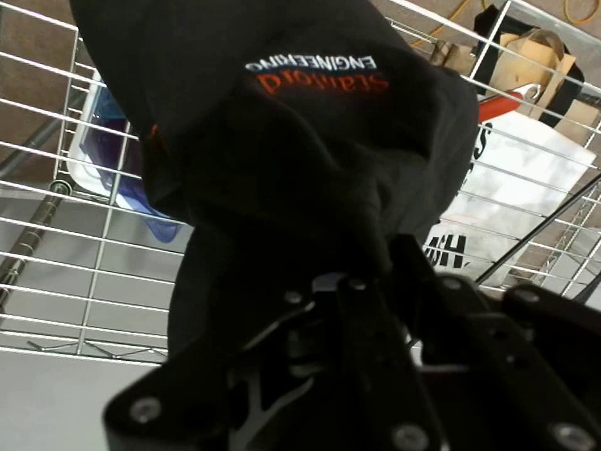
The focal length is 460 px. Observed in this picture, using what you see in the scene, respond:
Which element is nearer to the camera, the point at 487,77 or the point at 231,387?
the point at 231,387

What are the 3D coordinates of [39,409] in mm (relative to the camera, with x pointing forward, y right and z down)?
(683, -390, 275)

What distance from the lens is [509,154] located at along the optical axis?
0.718 meters

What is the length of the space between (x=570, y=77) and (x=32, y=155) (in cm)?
117.6

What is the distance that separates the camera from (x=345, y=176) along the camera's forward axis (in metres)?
0.157

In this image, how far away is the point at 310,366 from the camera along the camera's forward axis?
12.3cm

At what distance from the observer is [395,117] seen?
0.180 metres

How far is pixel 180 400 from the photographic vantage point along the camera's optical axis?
0.086 metres

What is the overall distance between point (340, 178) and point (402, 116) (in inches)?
1.71

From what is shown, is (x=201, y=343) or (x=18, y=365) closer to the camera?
(x=201, y=343)

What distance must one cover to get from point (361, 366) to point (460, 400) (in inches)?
0.79

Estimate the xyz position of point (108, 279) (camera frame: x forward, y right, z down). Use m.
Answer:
(0.910, -0.381, 0.108)

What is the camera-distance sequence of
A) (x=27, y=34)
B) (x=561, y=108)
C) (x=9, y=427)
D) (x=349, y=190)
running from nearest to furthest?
(x=349, y=190), (x=9, y=427), (x=561, y=108), (x=27, y=34)

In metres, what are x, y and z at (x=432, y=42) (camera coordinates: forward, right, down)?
(0.653, 0.187, -0.260)

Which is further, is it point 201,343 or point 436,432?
point 201,343

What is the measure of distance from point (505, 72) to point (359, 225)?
2.067 ft

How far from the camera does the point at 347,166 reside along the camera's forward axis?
16.4 cm

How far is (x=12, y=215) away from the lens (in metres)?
1.158

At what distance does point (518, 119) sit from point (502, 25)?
143mm

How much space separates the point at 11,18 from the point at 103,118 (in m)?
0.864

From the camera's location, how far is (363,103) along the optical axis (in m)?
0.183

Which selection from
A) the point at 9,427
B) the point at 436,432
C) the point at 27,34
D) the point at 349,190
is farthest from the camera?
the point at 27,34

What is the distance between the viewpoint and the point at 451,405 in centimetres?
8.7
